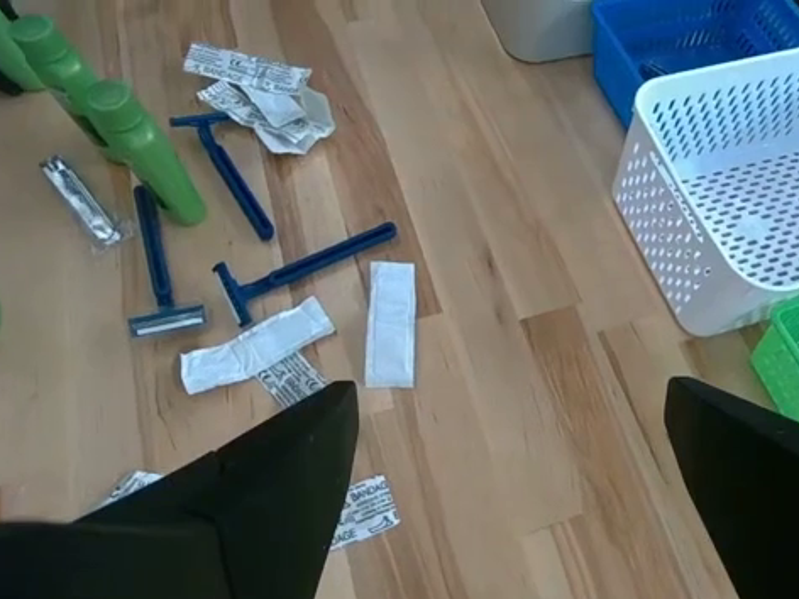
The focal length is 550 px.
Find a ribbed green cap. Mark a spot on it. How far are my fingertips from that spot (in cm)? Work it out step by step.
Where the fingertips would meet: at (522, 397), depth ~ 10.9 cm
Ribbed green cap: at (114, 107), depth ~ 27.9 cm
Forward = object depth - fingertip depth = 27.9 - 10.9 = 17.0 cm
Right of the fingertips ~ -19.3 cm
Down from the fingertips ~ -11.9 cm
Distance = sqrt(forward**2 + right**2 + down**2) = sqrt(17.0**2 + (-19.3)**2 + (-11.9)**2) = 28.3 cm
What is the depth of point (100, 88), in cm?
28.2
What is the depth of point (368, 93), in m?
0.422
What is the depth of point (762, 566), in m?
0.078
